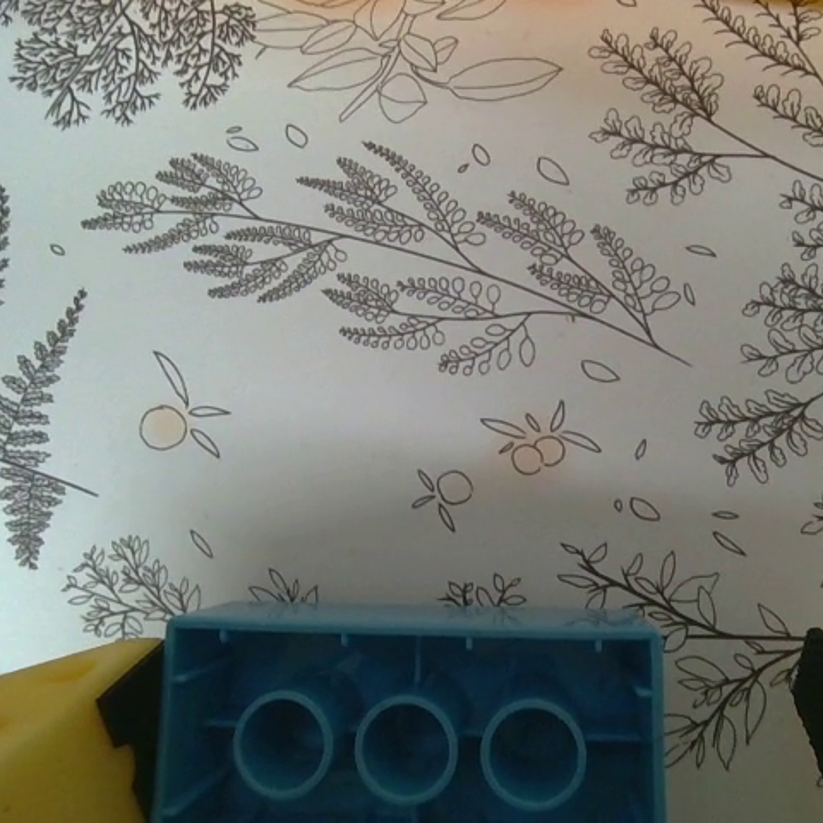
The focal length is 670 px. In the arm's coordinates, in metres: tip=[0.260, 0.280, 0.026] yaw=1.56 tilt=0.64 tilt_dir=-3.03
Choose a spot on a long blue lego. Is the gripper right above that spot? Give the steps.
Long blue lego: pixel (465, 672)
Spot straight below the gripper: (492, 665)
Offset right in the image ≈ -0.004 m
Offset up in the image ≈ 0.000 m
Image right, in the arm's axes = (cos(yaw), sin(yaw)) = (cos(1.56), sin(1.56)) = (0.011, 1.000)
Image up, in the arm's axes = (-sin(yaw), cos(yaw)) = (-1.000, 0.011)
Move = offset right × image right + offset up × image up = -0.004 × (0.011, 1.000) + 0.000 × (-1.000, 0.011) = (0.000, -0.004) m
New position = tip + move = (0.260, 0.280) + (0.000, -0.004) = (0.260, 0.276) m
Length of the move = √(0.000² + (-0.004)²) = 0.004 m
Lined up (within 0.02 m)? 0.004 < 0.02, so yes
